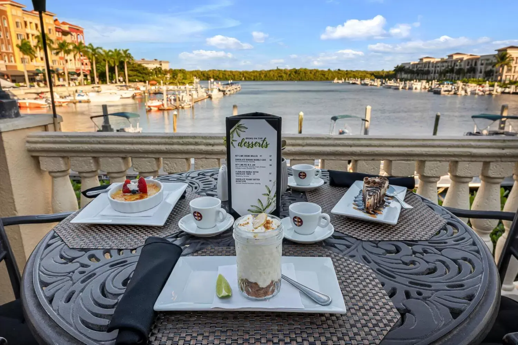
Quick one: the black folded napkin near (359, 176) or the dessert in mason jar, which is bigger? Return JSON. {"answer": "black folded napkin"}
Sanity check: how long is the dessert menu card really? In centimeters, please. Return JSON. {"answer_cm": 22.9}
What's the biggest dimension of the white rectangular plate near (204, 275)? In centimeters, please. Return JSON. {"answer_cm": 28.8}
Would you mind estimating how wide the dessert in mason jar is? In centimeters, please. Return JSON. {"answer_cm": 7.2}
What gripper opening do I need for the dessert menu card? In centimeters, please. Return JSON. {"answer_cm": 11.8}
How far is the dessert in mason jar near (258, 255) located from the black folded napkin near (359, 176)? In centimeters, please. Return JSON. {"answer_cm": 67.4}
